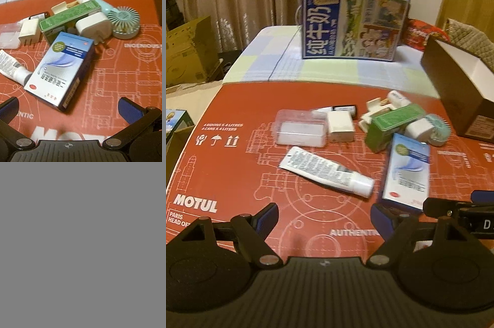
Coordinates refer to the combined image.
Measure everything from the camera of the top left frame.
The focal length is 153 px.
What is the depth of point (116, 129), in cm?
19.5
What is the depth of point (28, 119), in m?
0.234
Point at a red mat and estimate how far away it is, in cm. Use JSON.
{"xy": [150, 80], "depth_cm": 21.8}
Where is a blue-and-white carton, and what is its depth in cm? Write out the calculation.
Position in the image: (61, 68)
Endpoints: (43, 56), (81, 79)
Size in the image = sqrt((81 - 43)**2 + (79 - 56)**2) = 44 px
Real size ~ 6.9 cm
Distance from the camera = focal length * real size / size in the image = 153 * 6.9 / 44 = 24.0 cm
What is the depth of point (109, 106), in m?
0.215
